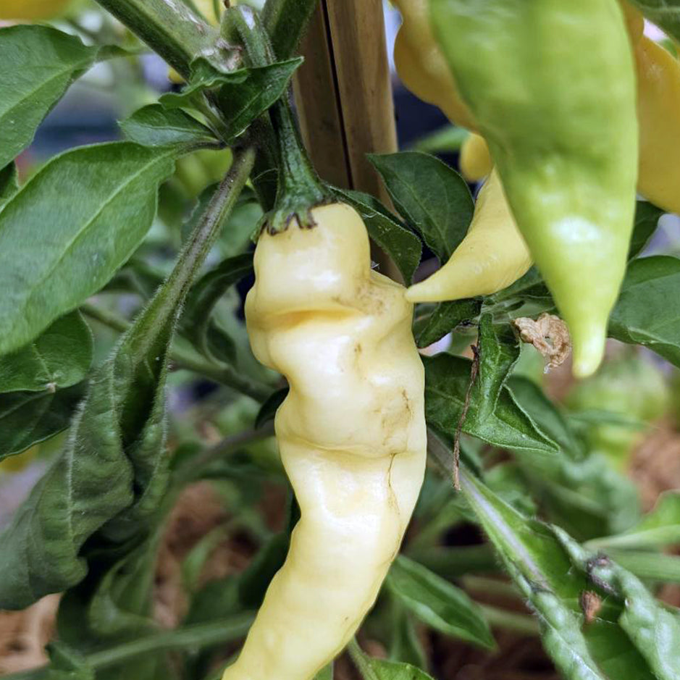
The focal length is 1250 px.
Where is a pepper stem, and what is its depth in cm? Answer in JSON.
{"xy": [292, 176], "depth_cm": 21.6}
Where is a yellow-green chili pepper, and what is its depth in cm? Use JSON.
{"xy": [324, 462], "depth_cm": 21.9}
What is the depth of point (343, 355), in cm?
20.8
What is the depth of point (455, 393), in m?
0.239
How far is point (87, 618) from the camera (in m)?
0.288
